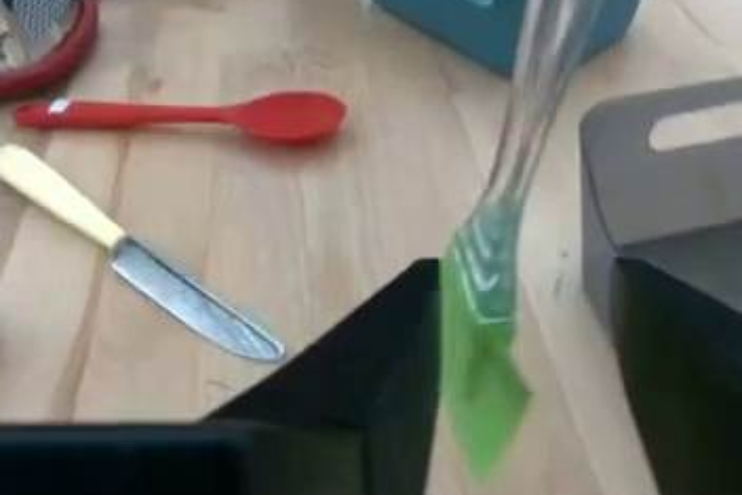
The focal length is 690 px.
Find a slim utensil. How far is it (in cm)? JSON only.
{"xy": [294, 114], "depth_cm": 38.4}
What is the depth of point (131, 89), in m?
0.43
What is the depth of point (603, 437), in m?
0.25
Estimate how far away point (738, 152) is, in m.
0.30
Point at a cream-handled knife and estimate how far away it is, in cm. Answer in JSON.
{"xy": [171, 289], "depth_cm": 30.4}
